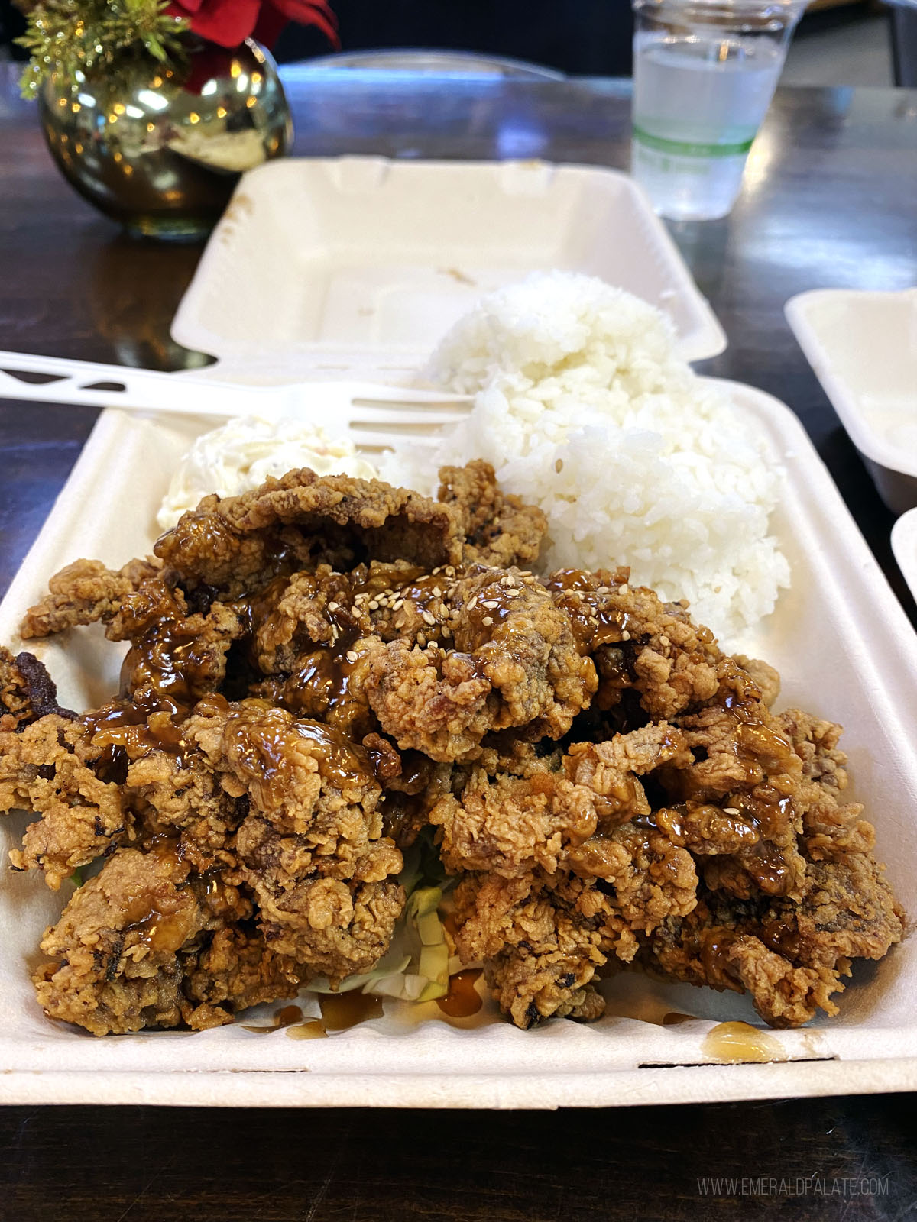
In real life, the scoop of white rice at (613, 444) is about 123 mm long.
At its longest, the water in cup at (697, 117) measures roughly 88 mm.
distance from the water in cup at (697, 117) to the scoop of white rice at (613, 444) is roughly 274 mm
